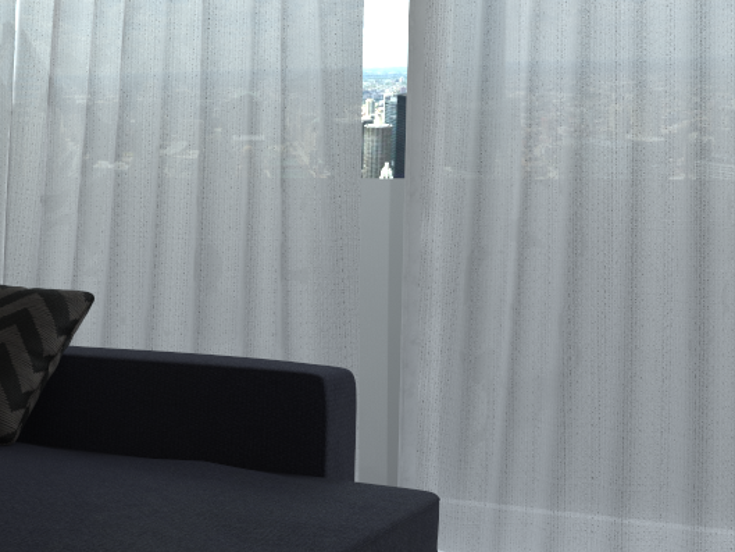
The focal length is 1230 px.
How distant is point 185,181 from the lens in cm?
338

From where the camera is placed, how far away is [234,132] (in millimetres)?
3316

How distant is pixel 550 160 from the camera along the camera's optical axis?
2968mm

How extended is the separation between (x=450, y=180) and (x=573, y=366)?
1.77ft

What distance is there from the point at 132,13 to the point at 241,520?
1.81 meters

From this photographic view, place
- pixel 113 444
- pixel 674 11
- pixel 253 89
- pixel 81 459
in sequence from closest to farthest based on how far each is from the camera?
pixel 81 459
pixel 113 444
pixel 674 11
pixel 253 89

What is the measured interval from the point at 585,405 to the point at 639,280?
318 millimetres

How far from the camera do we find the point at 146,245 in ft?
11.2

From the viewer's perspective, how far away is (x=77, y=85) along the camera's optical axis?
3487 millimetres

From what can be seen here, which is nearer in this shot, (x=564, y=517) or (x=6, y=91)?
(x=564, y=517)

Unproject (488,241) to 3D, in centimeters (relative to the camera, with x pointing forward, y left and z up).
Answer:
(296, -29, 8)

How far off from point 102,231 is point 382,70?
93 cm

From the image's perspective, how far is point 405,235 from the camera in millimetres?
3202

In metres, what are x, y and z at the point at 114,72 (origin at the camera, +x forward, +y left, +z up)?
(3.47, 0.73, 0.58)

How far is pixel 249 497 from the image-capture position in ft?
7.14

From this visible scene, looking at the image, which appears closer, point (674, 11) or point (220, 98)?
point (674, 11)

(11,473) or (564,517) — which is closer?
(11,473)

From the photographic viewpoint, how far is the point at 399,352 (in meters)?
3.24

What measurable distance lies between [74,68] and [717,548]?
211 cm

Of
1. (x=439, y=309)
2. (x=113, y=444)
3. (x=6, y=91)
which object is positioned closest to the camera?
(x=113, y=444)

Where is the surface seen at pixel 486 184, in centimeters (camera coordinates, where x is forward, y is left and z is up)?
(295, -29, 22)

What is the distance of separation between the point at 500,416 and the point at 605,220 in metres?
0.53

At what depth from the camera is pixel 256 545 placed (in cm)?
192
